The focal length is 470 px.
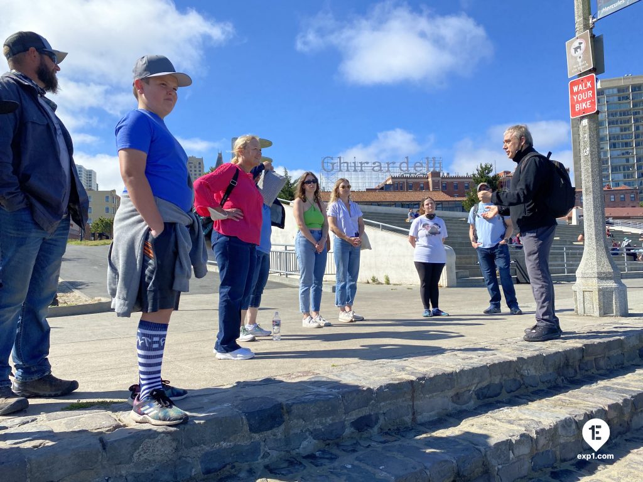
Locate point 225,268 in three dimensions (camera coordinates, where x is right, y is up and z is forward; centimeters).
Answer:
(-77, -22, 379)

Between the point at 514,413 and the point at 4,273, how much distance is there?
3.30 meters

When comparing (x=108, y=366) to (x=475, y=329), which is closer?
(x=108, y=366)

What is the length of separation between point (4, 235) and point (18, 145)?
50cm

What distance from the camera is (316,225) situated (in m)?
5.79

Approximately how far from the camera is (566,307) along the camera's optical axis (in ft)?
23.7

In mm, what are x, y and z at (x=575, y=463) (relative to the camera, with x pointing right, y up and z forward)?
(1728, -1515, 3215)

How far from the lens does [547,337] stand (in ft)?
14.6

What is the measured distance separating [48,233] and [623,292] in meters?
6.38

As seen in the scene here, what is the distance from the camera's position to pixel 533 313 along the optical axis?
6555mm

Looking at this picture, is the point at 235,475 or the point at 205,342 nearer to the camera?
the point at 235,475

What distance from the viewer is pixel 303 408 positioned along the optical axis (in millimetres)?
2596

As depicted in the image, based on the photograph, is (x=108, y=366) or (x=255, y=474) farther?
(x=108, y=366)

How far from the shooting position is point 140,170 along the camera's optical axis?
2.41 metres

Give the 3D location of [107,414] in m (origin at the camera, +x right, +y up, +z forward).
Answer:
(-1.07, -0.87, 2.37)

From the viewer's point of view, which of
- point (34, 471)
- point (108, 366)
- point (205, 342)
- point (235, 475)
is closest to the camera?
point (34, 471)

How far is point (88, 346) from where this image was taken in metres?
4.50

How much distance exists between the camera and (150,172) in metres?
2.52

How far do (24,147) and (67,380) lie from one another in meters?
1.56

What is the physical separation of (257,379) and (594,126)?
572 cm

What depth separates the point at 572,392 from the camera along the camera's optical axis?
3850 mm

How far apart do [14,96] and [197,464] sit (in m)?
2.20

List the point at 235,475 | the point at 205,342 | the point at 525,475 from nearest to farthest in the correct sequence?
1. the point at 235,475
2. the point at 525,475
3. the point at 205,342
